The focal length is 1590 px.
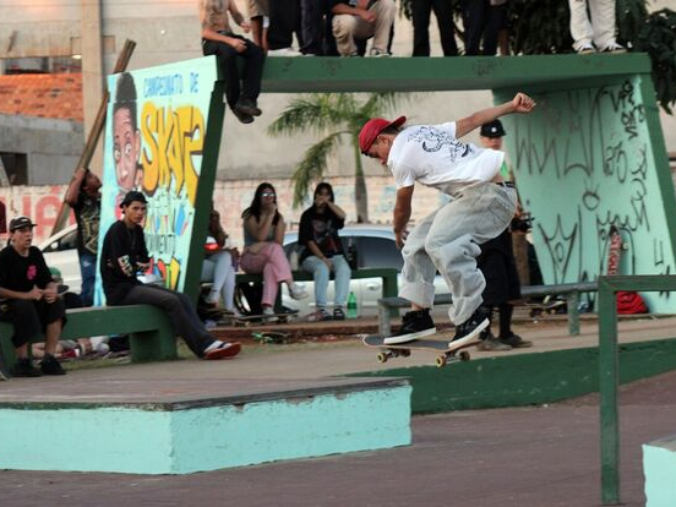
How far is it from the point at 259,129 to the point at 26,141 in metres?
6.95

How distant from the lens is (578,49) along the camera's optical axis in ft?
53.4

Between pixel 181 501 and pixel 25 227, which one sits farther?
pixel 25 227

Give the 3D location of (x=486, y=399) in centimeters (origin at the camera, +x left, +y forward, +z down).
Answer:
(-120, 1280, 118)

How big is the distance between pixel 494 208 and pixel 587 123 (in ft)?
25.7

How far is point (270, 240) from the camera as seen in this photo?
56.2 ft

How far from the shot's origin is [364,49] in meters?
16.1

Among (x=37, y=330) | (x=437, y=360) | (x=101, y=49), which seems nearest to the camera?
(x=437, y=360)

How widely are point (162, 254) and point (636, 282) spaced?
29.7 ft

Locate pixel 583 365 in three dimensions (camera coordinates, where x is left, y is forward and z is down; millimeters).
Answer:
(-2052, 13281, 936)

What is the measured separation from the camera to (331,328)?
1605 centimetres

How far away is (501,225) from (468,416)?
3.00 meters

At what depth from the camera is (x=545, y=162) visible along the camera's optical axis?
1785 cm

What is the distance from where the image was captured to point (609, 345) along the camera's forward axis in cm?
713

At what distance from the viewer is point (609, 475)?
7.14 m

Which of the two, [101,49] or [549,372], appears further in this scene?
[101,49]

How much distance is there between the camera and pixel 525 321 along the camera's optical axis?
16867mm

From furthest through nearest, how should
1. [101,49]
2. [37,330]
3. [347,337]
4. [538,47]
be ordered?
[101,49], [538,47], [347,337], [37,330]

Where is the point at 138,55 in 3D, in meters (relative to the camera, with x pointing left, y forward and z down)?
(4.57, 36.52, -4.54)

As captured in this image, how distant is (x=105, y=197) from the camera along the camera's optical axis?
16.4m

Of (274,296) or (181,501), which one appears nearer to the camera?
(181,501)

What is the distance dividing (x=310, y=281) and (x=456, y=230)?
27.4 ft

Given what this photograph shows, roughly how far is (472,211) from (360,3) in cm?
637
